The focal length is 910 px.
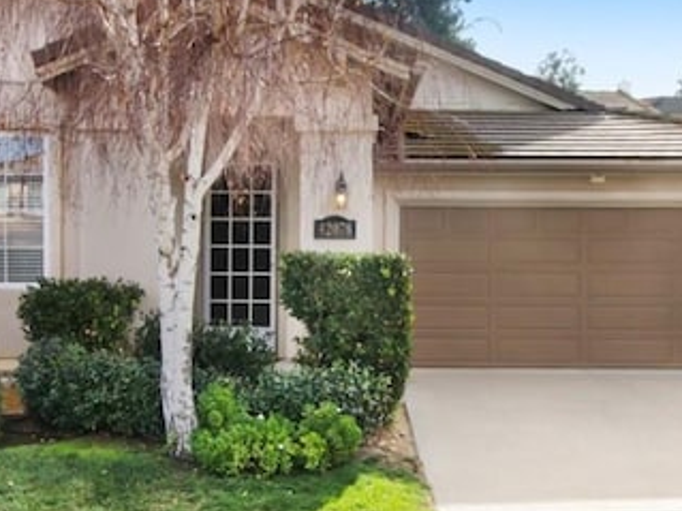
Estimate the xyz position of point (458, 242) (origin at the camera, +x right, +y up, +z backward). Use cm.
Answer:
(164, 17, -1287)

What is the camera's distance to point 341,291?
28.8 ft

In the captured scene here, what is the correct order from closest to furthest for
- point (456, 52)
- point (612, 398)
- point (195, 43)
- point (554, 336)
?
point (195, 43)
point (612, 398)
point (554, 336)
point (456, 52)

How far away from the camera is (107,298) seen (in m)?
10.4

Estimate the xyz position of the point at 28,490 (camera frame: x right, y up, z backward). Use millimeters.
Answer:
(-2417, -1819, -6859)

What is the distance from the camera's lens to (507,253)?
12896mm

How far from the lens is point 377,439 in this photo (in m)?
8.55

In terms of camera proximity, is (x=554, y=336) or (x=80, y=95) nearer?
(x=80, y=95)

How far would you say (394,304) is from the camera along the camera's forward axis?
8.87 meters

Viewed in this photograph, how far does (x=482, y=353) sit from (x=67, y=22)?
7270 mm

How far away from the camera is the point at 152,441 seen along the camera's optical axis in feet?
27.4

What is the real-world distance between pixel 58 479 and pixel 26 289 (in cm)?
455

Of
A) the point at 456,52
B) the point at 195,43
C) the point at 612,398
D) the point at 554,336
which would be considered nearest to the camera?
the point at 195,43

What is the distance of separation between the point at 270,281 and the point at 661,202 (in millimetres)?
5615

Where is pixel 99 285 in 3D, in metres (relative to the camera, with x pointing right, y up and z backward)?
(-2.79, -0.35, -10.41)

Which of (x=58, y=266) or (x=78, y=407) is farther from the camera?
(x=58, y=266)

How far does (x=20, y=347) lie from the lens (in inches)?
451

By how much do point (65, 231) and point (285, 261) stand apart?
3.73 metres

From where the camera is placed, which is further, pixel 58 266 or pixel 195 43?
pixel 58 266

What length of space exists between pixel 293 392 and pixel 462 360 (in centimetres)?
514

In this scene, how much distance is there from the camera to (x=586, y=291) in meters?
12.9

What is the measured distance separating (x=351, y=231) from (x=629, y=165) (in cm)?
410

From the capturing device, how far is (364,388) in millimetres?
8261
